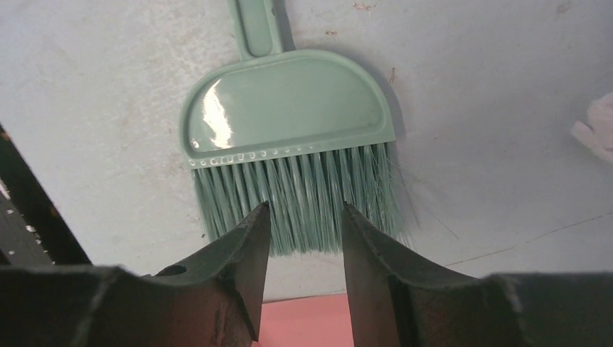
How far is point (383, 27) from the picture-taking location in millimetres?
150

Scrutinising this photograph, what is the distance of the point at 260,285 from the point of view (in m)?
0.113

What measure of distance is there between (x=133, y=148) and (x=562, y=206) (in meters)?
0.251

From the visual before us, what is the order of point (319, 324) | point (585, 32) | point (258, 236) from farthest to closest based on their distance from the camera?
point (319, 324), point (585, 32), point (258, 236)

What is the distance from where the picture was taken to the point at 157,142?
0.190 m

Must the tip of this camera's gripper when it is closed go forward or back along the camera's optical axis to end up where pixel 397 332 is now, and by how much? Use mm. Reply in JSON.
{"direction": "back", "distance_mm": 89}

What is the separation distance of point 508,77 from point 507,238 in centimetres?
9.1

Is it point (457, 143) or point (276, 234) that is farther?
point (276, 234)

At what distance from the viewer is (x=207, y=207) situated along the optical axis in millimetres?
198

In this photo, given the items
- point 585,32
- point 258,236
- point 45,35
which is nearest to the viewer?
point 258,236

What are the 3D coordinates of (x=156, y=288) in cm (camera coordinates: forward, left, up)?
(4.1, 2.0, -1.5)

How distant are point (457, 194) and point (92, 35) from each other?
0.223 m

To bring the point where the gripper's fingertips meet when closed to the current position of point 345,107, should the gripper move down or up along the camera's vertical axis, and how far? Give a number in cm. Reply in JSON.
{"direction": "up", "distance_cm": 5.2}

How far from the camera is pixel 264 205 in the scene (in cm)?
14.4

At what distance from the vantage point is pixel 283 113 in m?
0.172

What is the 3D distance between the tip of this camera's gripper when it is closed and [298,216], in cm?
4.5

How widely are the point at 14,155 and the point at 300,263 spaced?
0.209 metres

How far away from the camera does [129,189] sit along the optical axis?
20.5cm

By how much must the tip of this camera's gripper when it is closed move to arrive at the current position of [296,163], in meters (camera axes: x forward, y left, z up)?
(0.031, 0.006, 0.023)

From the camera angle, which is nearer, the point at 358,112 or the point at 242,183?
the point at 358,112

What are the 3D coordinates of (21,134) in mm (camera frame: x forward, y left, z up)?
(202, 189, 26)

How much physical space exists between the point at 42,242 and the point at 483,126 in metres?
0.309

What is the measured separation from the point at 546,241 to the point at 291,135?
0.158m

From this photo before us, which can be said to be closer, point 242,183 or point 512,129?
point 512,129

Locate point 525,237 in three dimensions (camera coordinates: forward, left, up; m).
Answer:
(0.177, -0.124, -0.037)

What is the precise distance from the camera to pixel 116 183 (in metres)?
0.205

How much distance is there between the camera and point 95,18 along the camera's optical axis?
0.553 ft
